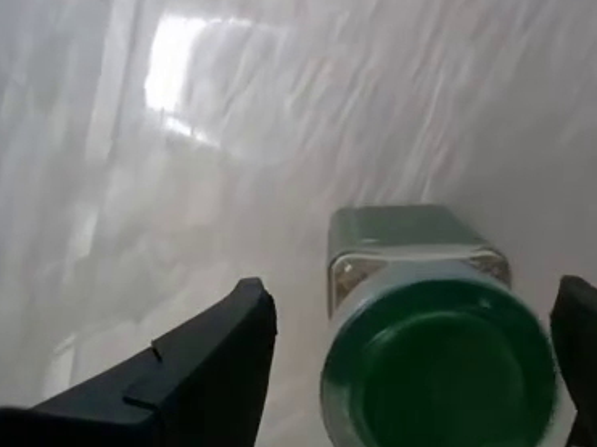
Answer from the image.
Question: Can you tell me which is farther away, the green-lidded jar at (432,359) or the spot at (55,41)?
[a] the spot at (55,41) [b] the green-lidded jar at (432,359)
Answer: a

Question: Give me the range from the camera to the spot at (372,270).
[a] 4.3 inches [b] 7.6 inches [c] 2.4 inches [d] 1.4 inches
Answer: a

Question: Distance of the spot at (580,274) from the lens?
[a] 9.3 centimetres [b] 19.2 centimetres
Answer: b

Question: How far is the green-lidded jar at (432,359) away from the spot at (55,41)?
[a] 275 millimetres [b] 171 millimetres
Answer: b

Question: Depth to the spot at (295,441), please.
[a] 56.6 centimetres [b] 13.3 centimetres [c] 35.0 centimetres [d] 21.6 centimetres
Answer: d

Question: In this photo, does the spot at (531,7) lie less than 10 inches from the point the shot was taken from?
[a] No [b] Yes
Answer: b

